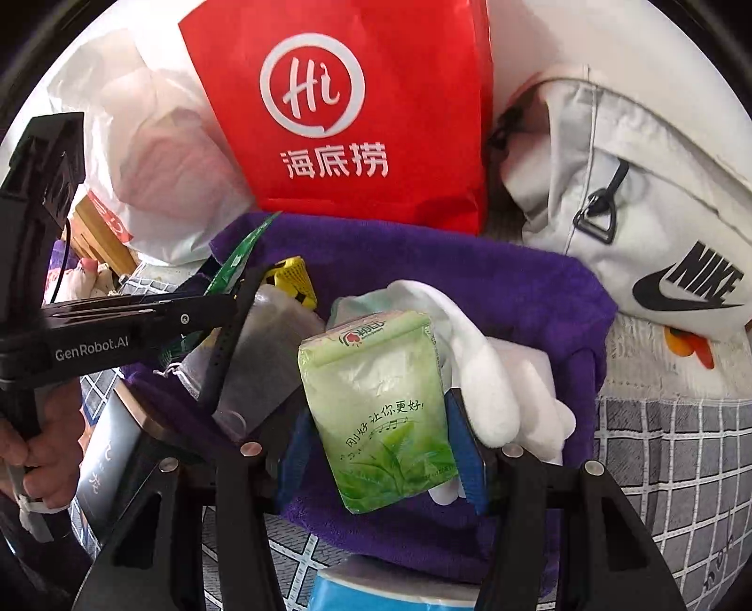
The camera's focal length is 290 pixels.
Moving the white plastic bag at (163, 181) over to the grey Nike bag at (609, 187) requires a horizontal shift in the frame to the right.
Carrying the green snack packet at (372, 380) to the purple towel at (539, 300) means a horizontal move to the right in the frame.
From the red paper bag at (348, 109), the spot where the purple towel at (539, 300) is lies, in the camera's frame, 5.3 in right, 5.0 in down and 1.1 in forward.
